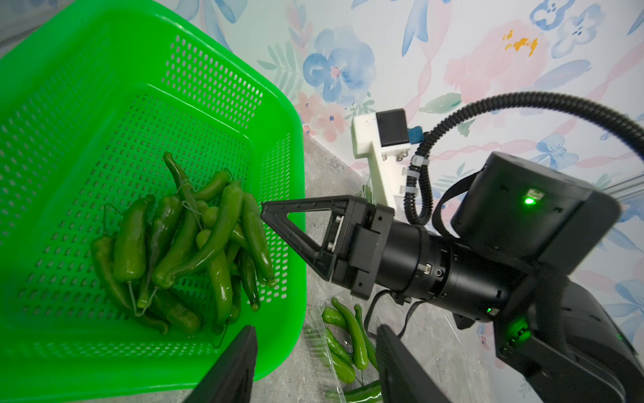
**Question:** In image terms, is the needed movement of the small green pepper located at [332, 316] to the left or to the right to align it with the gripper?
(A) right (B) left
**Answer:** B

**Question:** Which vertical image direction should the gripper follow to keep its distance from the bright green perforated basket located at [121, 87]?
(A) up (B) down
**Answer:** B

**Question:** Hey, the gripper's getting a bit close to the bright green perforated basket located at [121, 87] — which way should it scoot sideways to back off?
(A) right (B) left
**Answer:** A

